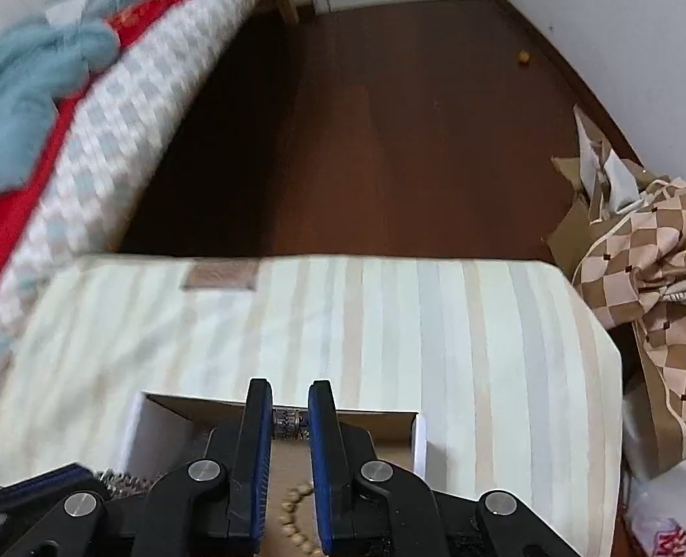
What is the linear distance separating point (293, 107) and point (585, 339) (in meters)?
1.272

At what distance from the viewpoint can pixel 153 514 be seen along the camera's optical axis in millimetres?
59

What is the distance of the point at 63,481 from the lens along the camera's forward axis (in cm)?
11.4

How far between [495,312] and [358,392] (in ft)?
0.391

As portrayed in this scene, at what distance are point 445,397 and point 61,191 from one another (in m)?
0.570

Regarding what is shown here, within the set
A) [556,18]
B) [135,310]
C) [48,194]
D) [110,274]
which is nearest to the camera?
[135,310]

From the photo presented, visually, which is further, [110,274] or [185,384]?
[110,274]

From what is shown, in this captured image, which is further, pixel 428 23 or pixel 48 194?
pixel 428 23

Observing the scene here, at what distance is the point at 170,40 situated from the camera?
2.488 ft

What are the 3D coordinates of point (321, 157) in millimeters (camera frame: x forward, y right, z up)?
(1131, -57, 348)

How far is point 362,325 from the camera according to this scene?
312 millimetres

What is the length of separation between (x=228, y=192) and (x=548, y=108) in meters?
1.049

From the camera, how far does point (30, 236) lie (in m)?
0.431

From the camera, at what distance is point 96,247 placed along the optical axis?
482mm

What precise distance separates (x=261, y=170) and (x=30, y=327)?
0.866 meters

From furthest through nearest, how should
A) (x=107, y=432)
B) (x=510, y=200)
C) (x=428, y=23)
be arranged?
(x=428, y=23) > (x=510, y=200) > (x=107, y=432)

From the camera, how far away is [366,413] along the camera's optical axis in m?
0.207

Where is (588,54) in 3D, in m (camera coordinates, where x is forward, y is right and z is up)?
(0.957, 0.802, 0.698)

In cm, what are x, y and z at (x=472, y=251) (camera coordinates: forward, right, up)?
(87.7, 29.1, 6.0)

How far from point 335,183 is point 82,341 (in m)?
0.821

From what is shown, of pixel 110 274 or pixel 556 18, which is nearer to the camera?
pixel 110 274

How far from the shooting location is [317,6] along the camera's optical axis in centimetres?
181.2

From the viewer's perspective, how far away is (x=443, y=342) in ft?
0.960
